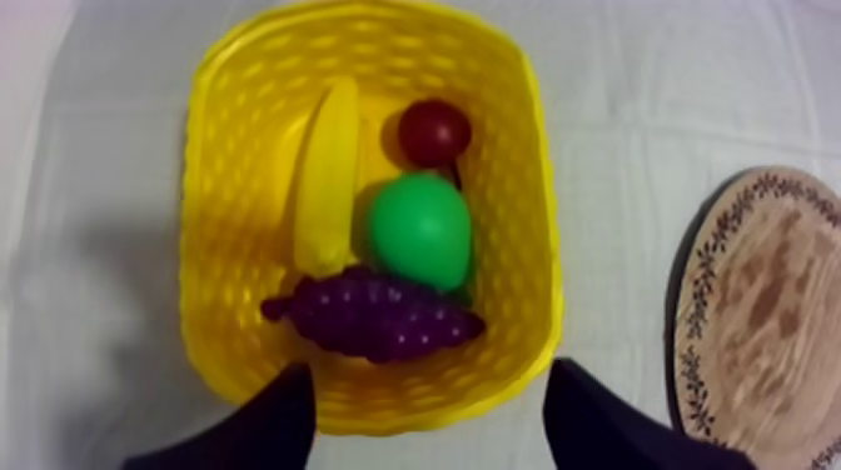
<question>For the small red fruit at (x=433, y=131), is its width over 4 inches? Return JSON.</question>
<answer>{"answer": false}</answer>
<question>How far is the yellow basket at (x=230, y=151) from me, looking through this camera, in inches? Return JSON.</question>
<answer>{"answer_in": 10.4}</answer>
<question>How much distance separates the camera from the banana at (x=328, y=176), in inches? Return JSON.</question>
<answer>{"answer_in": 12.0}</answer>
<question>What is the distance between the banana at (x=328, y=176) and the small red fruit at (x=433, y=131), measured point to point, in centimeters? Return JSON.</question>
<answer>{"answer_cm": 7.3}</answer>
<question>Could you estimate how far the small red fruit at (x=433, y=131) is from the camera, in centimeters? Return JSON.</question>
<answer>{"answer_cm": 30.6}</answer>
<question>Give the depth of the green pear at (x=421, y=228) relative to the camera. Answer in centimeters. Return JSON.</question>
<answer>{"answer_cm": 27.8}</answer>
